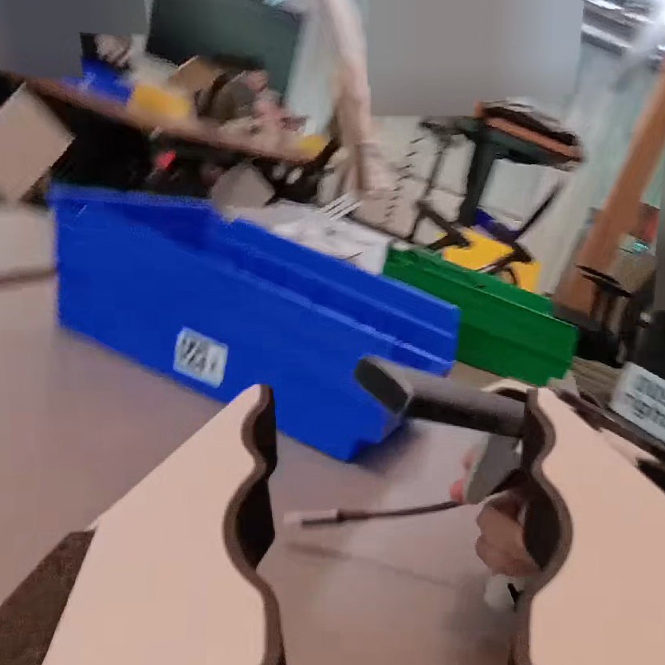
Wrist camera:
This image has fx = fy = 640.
- What is the depth value of pixel [110, 529] (m)?
= 0.093
- What is the depth value of pixel [180, 484] (m)?
= 0.103
- What is the depth value of pixel [186, 69] (m)?
= 3.772
